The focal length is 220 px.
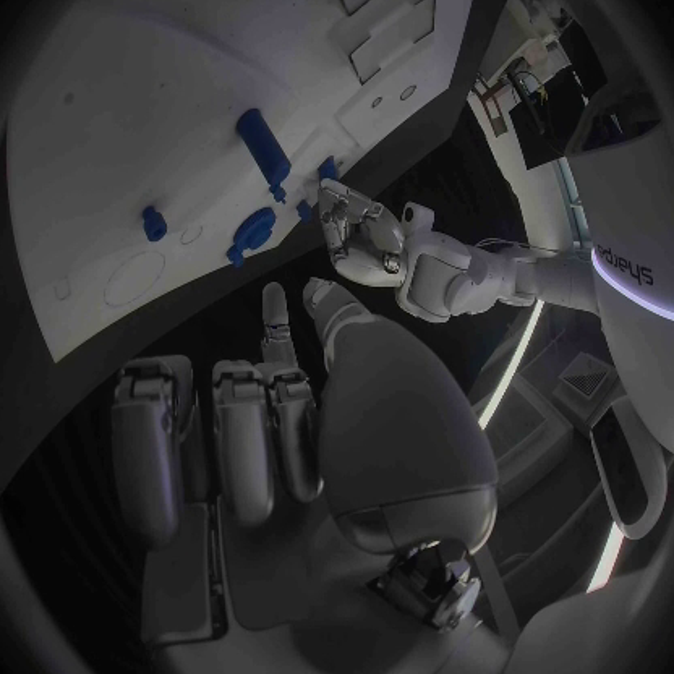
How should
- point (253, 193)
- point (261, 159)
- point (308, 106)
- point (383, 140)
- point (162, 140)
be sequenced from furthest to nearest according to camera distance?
point (383, 140)
point (253, 193)
point (308, 106)
point (261, 159)
point (162, 140)

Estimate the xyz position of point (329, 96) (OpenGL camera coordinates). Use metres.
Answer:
(-0.004, 0.164, -0.142)

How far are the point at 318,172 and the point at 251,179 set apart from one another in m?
0.105

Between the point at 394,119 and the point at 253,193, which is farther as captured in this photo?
the point at 394,119

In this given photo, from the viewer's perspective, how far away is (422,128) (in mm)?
361

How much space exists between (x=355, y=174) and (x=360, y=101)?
0.767 feet

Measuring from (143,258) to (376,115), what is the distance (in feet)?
0.887

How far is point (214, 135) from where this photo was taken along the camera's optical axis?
9.1 cm

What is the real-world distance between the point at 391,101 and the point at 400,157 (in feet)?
1.100

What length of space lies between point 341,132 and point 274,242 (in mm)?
227

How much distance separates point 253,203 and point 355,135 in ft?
0.455

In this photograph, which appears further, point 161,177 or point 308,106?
point 308,106

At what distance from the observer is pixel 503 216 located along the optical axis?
1416 mm

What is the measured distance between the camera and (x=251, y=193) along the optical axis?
19.7 cm

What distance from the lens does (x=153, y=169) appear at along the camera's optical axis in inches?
2.92

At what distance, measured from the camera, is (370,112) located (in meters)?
0.190

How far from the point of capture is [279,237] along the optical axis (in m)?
0.390

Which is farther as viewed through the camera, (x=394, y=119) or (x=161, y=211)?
(x=394, y=119)

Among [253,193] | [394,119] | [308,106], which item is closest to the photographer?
[308,106]

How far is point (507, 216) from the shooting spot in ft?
4.745

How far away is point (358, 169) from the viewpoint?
37.1cm

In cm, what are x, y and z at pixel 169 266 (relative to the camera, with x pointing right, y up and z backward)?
(-17.0, 5.9, -17.8)

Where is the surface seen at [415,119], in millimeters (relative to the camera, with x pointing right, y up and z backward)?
(142, 307, -299)
